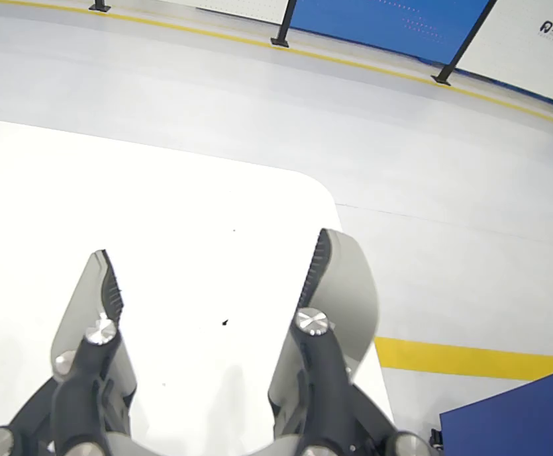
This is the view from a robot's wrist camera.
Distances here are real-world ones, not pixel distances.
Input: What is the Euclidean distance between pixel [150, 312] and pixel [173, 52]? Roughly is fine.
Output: 234 centimeters
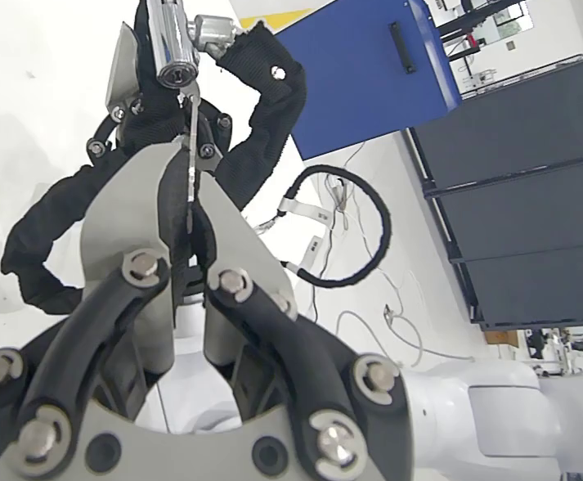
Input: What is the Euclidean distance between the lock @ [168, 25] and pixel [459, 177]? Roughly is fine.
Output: 443 centimeters
